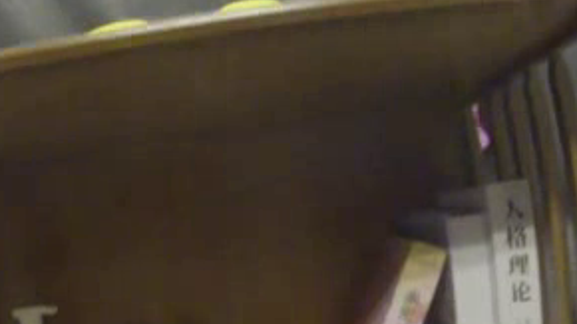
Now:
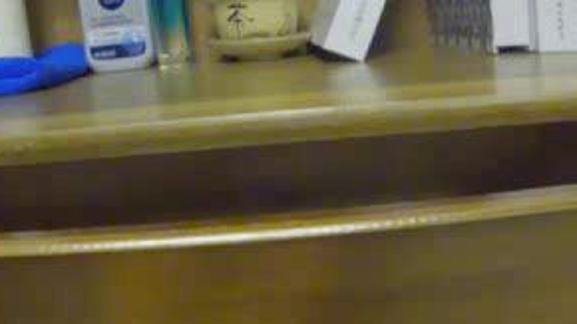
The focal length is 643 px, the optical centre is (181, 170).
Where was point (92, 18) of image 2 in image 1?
out of view
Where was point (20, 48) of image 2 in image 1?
out of view
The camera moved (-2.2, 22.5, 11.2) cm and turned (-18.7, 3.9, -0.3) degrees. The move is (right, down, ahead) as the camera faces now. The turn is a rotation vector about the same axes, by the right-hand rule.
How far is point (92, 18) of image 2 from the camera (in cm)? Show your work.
Match in image 1: out of view, so can't triangulate
Depth by eye: about 54.9 cm
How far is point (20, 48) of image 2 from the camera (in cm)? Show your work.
Match in image 1: out of view, so can't triangulate
Depth by eye: about 52.5 cm
